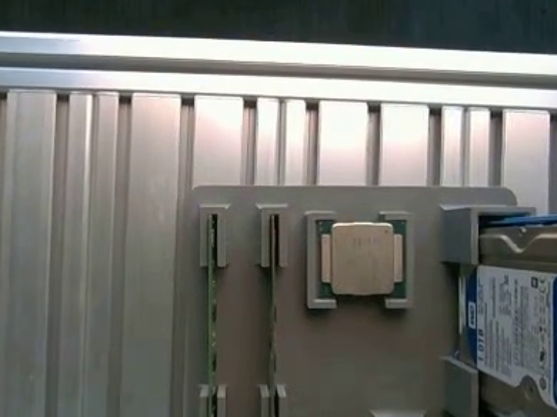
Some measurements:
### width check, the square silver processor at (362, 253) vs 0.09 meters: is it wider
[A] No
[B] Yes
[A]

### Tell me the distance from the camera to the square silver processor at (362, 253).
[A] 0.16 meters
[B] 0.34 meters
[B]

